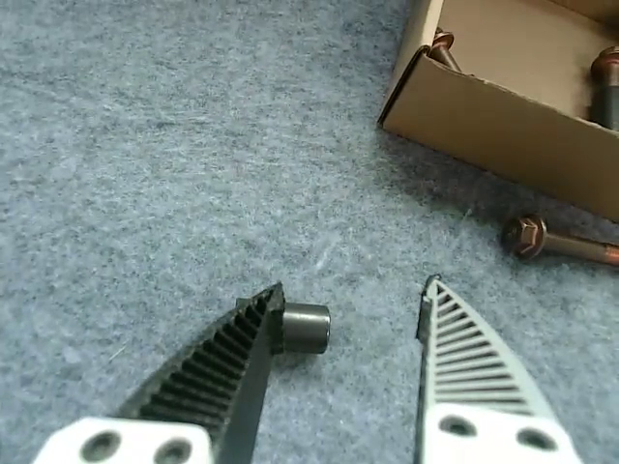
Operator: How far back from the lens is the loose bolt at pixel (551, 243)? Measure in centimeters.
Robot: 19.5 centimeters
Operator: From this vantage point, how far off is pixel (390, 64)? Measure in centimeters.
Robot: 23.5 centimeters
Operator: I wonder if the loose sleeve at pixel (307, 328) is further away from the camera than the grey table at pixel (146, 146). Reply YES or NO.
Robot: NO
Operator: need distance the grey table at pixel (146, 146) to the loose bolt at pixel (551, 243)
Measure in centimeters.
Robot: 18.3 centimeters
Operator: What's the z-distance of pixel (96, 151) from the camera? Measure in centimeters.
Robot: 18.3 centimeters
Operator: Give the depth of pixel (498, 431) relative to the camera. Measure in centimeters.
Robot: 7.4 centimeters
